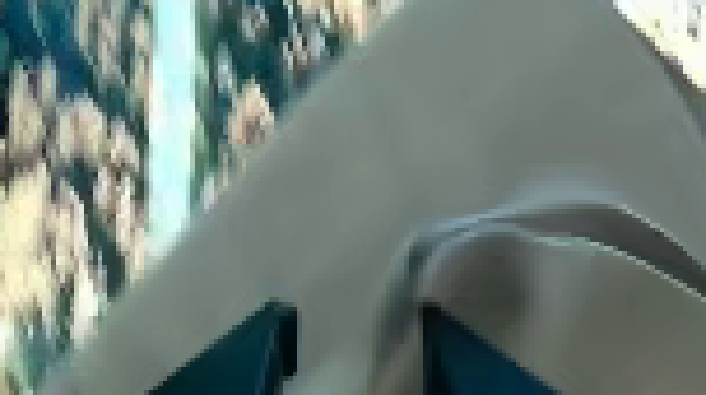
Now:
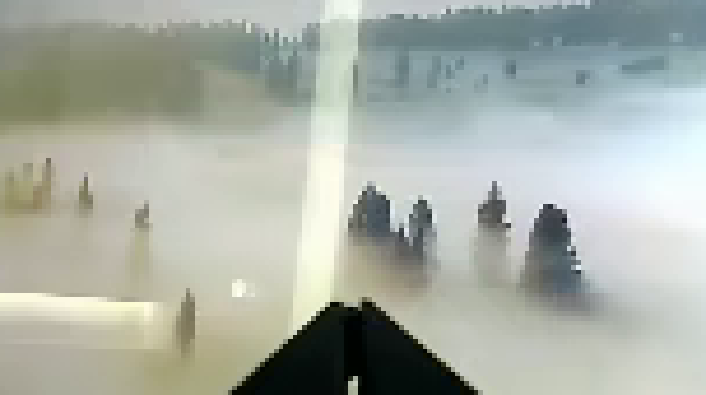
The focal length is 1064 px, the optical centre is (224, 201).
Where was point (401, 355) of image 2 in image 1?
on the gripper
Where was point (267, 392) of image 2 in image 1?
on the gripper
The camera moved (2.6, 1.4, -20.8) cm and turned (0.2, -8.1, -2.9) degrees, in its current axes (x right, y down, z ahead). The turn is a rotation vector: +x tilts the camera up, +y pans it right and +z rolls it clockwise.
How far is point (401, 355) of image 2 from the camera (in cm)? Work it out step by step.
Match in image 1: it moves with the camera, so can't triangulate
Depth by eye: about 14.4 cm
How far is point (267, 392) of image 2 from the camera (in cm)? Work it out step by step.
Match in image 1: it moves with the camera, so can't triangulate
Depth by eye: about 13.0 cm
